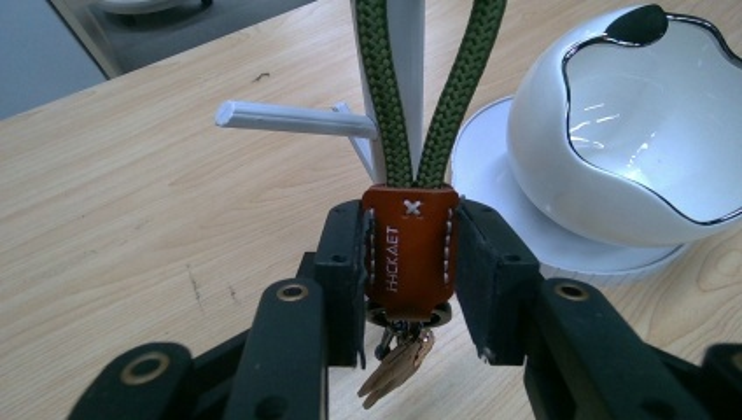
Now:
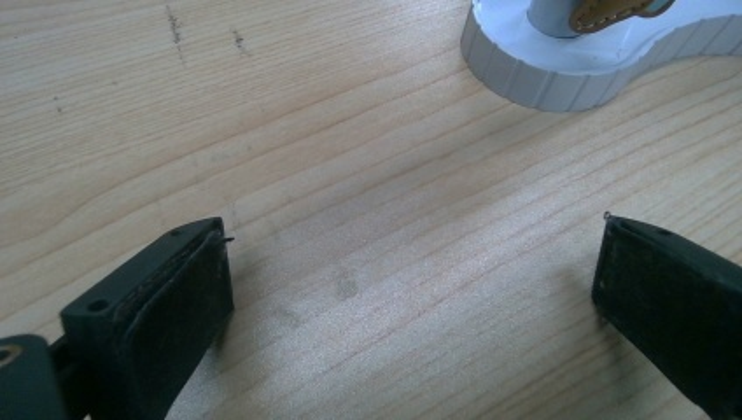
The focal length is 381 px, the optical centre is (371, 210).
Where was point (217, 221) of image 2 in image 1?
on the gripper
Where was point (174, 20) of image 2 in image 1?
[194, 282]
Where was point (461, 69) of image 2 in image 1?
hidden
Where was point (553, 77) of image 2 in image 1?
hidden
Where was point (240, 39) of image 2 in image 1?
[233, 292]
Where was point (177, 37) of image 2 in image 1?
[198, 295]
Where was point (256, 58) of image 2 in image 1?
[244, 305]
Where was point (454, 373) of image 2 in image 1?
out of view
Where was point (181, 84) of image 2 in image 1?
[203, 330]
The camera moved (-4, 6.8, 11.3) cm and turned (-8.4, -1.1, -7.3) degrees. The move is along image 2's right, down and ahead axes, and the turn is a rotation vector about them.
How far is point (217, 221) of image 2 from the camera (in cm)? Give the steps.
Same point in image 1: it moves with the camera, so can't triangulate
Depth: about 8.2 cm
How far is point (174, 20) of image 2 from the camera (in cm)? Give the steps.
Same point in image 1: (194, 282)
Lens distortion: small
Corrected for the turn = (194, 282) rotated by (8.4, 1.1, 7.3) degrees = (201, 203)
Shift in y = 203 - 20 = 183 px
Pixels from centre = 203 - 210 = -7 px
Depth = (focal length * move down - pixels from centre * move ahead) / shift = (381 * 6.8 - (-7) * 11.3) / 183 = (2590.8 - (-79.1)) / 183 = 2669.9 / 183 = 14.6 cm
